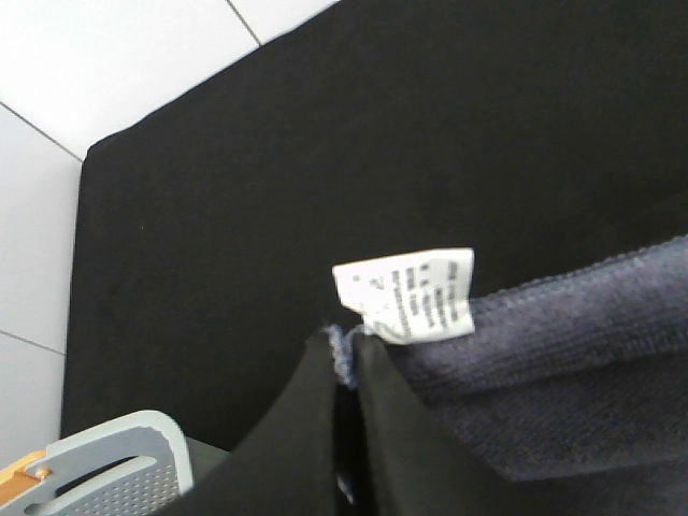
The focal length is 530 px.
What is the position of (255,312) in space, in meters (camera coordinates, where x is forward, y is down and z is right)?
(0.577, 0.085, -0.094)

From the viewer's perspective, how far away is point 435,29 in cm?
65.9

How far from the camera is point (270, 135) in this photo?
0.715 meters

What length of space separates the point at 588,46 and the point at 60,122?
2.334 feet

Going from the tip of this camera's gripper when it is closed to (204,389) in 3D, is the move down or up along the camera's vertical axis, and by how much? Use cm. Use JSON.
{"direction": "down", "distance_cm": 13.1}

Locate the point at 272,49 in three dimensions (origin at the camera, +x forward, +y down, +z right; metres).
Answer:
(0.812, -0.281, -0.106)

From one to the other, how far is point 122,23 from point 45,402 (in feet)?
1.591

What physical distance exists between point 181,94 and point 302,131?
279 mm

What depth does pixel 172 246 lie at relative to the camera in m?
0.698

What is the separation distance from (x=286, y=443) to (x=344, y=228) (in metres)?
0.500

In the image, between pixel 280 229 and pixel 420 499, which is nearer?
pixel 420 499

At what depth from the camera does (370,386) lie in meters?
0.092

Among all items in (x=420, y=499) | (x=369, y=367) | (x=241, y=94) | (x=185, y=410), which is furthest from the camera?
(x=241, y=94)

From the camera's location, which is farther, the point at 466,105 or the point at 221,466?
the point at 466,105

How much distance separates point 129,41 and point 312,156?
12.34 inches

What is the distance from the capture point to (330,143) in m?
0.652

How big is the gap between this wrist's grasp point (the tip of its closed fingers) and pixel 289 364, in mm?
417

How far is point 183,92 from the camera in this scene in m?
0.856

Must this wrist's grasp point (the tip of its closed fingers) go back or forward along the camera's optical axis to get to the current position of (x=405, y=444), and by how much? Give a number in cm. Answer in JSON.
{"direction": "back", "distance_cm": 4.6}

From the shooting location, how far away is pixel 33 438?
1.921 ft

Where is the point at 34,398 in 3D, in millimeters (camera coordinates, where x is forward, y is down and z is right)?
(607, 186, -348)

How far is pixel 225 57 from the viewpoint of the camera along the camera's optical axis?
786mm

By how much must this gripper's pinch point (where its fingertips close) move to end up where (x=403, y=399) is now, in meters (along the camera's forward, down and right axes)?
(-0.032, -0.004, 0.010)

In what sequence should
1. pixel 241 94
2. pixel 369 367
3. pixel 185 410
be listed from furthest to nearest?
1. pixel 241 94
2. pixel 185 410
3. pixel 369 367

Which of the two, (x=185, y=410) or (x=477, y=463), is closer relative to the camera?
(x=477, y=463)

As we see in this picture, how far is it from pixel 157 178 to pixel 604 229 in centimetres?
60.9

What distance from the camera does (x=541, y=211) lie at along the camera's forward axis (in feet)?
1.552
